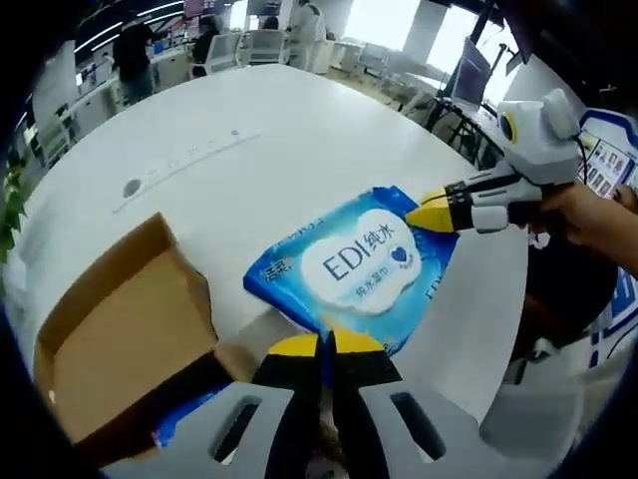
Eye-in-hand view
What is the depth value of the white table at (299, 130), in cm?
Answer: 37 centimetres
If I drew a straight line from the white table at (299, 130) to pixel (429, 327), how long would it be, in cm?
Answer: 39 centimetres
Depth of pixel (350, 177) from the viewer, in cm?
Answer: 31 centimetres
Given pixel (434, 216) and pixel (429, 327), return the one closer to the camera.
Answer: Pixel (434, 216)
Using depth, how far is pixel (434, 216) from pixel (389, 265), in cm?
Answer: 6 centimetres
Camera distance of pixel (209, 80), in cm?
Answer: 52 centimetres
